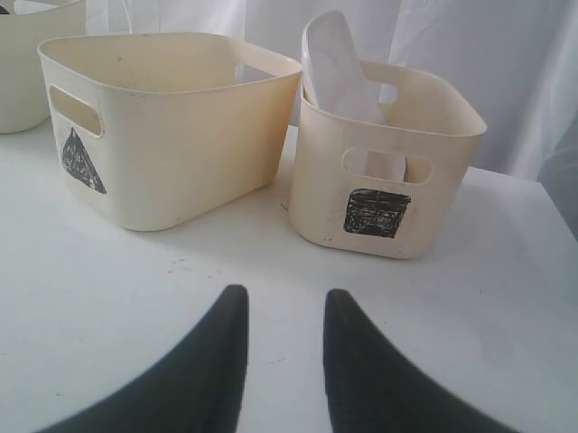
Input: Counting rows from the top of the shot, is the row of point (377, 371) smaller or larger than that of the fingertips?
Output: The row number is larger for point (377, 371).
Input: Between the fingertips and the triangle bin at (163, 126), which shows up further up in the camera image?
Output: The triangle bin at (163, 126) is further up in the camera image.
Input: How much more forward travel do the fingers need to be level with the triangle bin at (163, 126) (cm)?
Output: Roughly 27.2 cm.
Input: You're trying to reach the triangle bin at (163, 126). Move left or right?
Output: Left, as far as I can tell.
